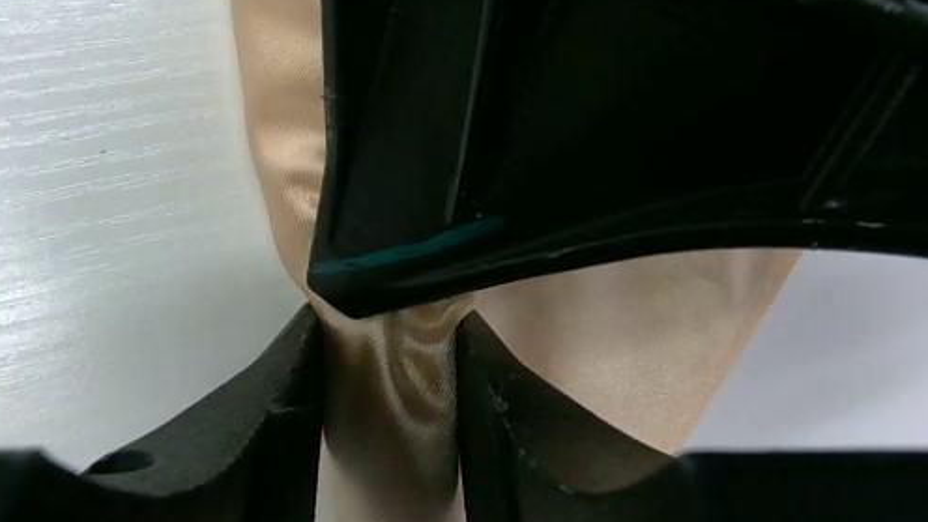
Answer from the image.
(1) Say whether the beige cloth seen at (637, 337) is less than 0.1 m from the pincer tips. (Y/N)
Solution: Y
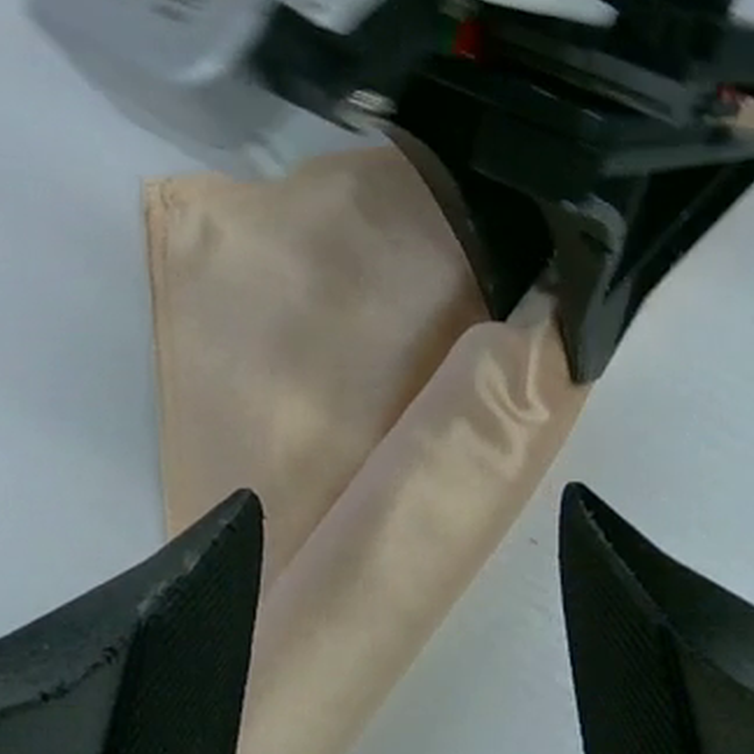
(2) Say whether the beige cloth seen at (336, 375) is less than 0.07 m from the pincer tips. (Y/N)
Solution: N
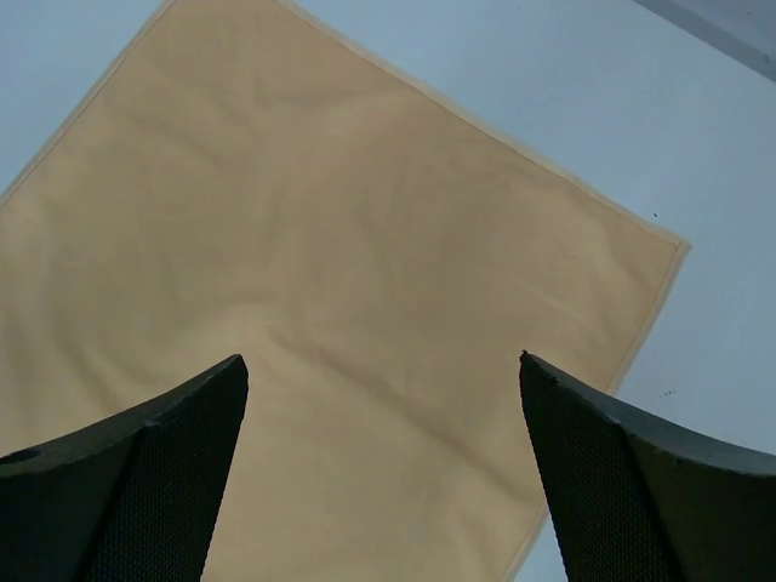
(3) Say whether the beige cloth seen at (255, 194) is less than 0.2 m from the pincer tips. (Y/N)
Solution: N
